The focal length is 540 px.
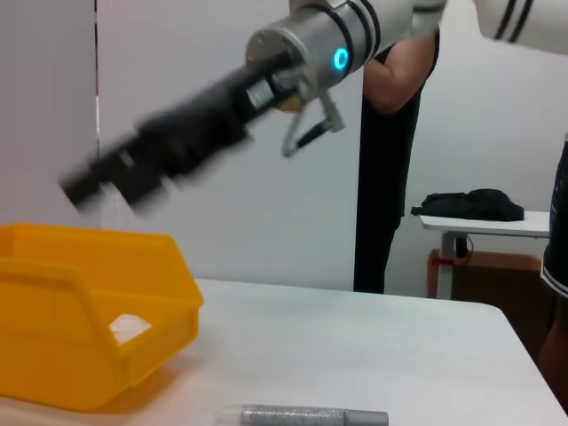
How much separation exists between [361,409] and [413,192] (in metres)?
2.23

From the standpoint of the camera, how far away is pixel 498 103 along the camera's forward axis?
2472mm

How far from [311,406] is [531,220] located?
1.82 metres

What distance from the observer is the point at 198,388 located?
1.536 ft

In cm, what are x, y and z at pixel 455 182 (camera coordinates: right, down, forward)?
(83.0, -15.5, 254.1)

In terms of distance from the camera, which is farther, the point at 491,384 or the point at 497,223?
the point at 497,223

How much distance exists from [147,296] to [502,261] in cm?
215.7

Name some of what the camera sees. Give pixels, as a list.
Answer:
- knife (311,415)

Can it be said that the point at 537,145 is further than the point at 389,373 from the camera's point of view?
Yes

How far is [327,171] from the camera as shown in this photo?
2.603ft

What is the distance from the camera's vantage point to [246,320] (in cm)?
64.3

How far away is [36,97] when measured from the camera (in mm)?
691

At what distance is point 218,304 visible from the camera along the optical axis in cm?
70.5

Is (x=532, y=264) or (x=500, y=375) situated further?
(x=532, y=264)

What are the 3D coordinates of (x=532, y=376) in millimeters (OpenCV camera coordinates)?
(240, 152, 515)

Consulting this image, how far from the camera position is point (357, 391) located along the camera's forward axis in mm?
471

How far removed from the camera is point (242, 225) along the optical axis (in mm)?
824

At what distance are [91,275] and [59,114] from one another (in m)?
0.30
